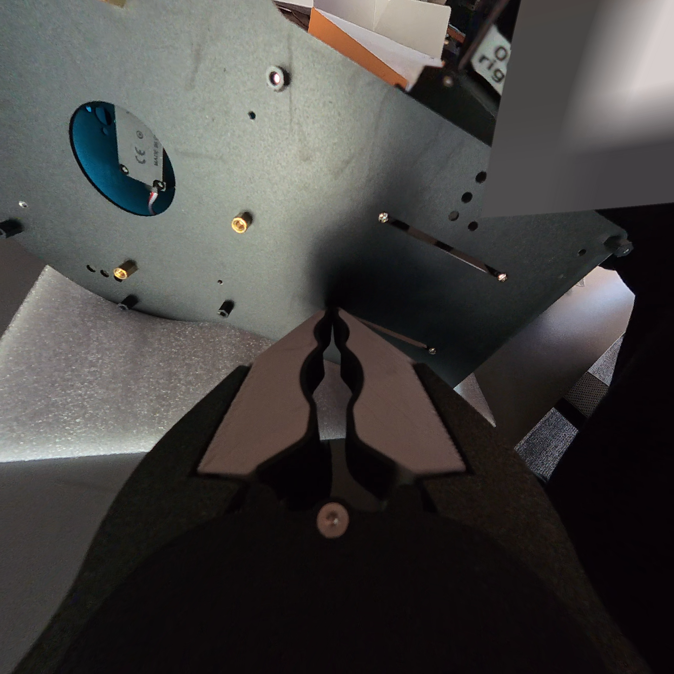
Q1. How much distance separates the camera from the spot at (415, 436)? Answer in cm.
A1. About 7.2 centimetres from the camera.

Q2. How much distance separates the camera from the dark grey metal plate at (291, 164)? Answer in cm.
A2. About 11.1 centimetres from the camera.

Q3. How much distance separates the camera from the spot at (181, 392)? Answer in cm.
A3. About 14.7 centimetres from the camera.

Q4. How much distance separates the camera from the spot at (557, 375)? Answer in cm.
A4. About 26.6 centimetres from the camera.

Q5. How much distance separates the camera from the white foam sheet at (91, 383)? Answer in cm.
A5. About 13.8 centimetres from the camera.

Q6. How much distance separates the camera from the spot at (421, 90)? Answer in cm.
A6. About 16.6 centimetres from the camera.

